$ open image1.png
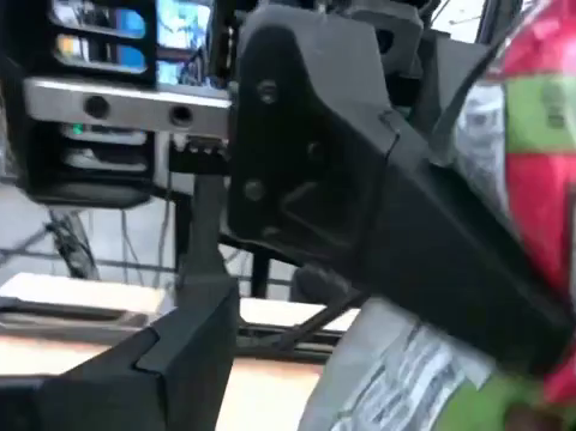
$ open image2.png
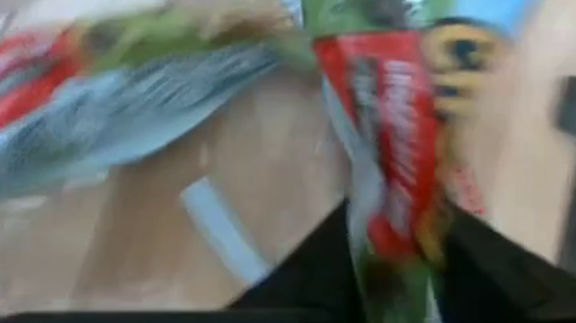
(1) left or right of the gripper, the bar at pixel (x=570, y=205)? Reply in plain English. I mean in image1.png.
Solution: Going by the photo, right.
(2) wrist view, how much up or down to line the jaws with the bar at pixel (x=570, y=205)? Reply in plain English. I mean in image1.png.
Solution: Approximately 3.9 centimetres up.
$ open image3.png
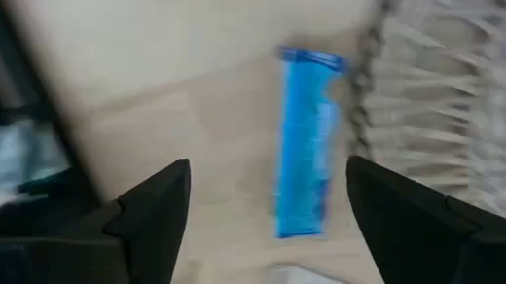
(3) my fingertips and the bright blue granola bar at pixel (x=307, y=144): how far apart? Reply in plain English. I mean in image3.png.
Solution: Roughly 11.0 centimetres.
